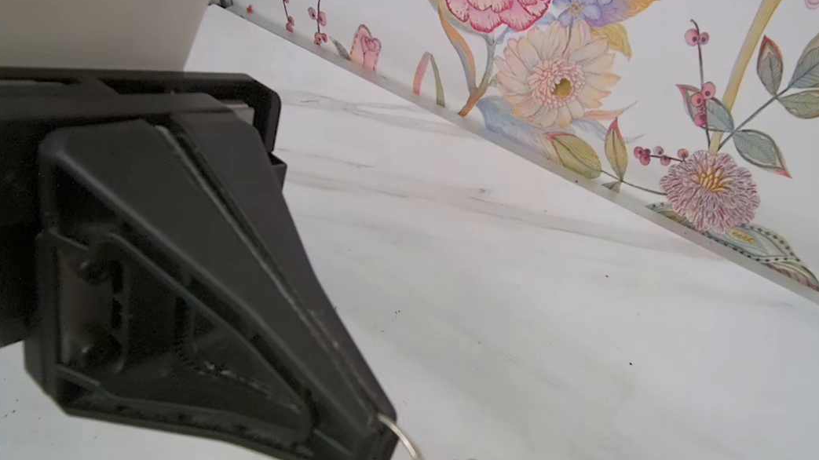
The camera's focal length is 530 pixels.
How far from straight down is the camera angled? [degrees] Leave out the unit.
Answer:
48
